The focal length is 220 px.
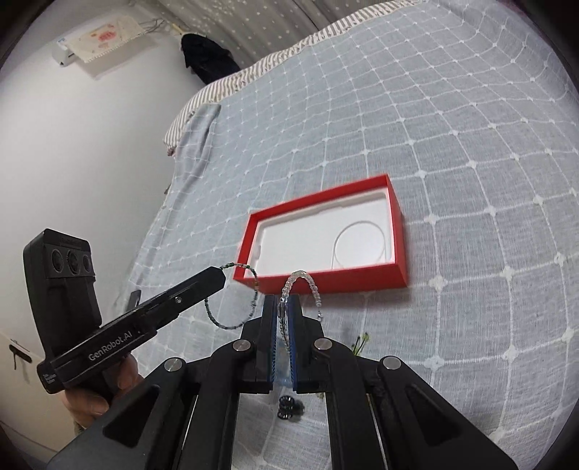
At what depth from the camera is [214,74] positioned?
6.669ft

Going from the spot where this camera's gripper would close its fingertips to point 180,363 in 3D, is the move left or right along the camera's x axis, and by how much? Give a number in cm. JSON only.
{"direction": "left", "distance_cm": 3.7}

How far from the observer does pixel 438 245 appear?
0.584ft

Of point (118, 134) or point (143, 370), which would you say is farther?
point (118, 134)

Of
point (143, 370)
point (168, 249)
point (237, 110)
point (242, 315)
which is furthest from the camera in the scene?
point (237, 110)

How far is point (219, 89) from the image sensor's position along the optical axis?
83.5cm

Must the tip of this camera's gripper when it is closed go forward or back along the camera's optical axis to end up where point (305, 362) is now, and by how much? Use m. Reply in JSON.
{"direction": "back", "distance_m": 0.059}

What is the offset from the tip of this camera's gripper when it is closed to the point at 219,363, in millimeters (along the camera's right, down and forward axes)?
(-22, 3, -64)

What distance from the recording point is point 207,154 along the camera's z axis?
0.811m

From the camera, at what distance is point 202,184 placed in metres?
0.700

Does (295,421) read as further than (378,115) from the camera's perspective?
No

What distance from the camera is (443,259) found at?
0.168 meters

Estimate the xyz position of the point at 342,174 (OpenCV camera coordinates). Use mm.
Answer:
(88, -103, 309)

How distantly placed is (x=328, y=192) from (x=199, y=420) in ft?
0.736

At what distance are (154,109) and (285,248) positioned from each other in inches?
87.88

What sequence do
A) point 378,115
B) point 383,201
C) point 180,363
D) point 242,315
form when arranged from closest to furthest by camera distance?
1. point 180,363
2. point 383,201
3. point 242,315
4. point 378,115

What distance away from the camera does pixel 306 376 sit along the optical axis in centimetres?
6.4

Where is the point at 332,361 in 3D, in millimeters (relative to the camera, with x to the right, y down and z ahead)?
(16, 40, 66)

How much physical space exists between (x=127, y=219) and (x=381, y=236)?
1720 millimetres

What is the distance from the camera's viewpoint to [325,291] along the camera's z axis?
227 mm

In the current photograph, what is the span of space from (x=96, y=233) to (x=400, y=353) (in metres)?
1.733

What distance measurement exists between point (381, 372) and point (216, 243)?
411 millimetres

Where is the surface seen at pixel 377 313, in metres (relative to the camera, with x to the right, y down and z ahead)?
(0.088, 0.065, 0.188)

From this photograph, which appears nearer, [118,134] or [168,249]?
[168,249]

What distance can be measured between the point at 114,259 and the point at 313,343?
1.678 meters

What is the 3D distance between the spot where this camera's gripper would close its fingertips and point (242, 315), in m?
0.179

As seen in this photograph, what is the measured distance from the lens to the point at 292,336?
0.278ft
